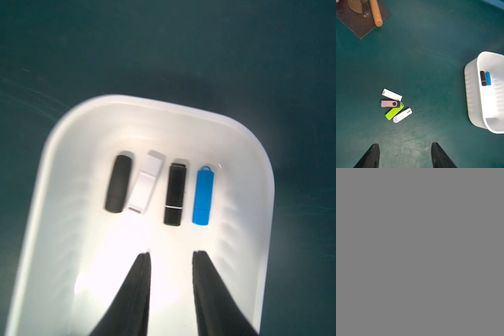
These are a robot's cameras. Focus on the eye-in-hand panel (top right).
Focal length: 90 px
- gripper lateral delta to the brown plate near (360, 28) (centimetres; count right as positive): -13.5
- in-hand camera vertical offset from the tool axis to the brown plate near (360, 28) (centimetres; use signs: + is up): 10.9
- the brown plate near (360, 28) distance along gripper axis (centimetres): 25.8
